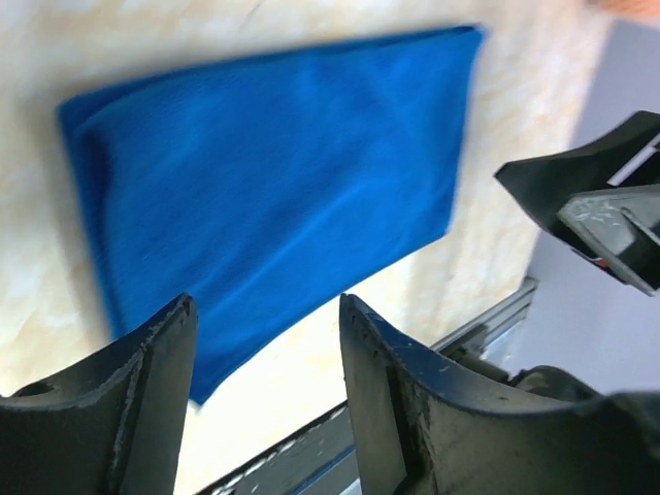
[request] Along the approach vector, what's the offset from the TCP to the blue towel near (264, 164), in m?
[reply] 0.094 meters
